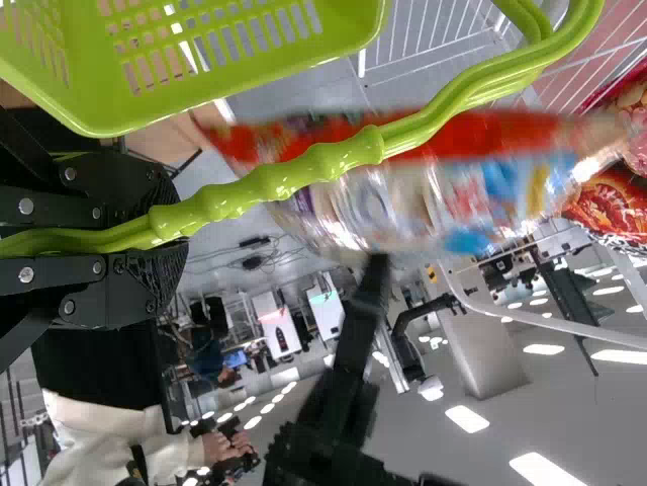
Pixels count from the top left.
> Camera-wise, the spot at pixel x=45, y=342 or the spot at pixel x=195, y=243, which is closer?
The spot at pixel x=45, y=342
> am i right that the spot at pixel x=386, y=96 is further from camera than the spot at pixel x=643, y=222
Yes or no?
Yes
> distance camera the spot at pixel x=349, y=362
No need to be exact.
29 cm
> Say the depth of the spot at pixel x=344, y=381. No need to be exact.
29 cm
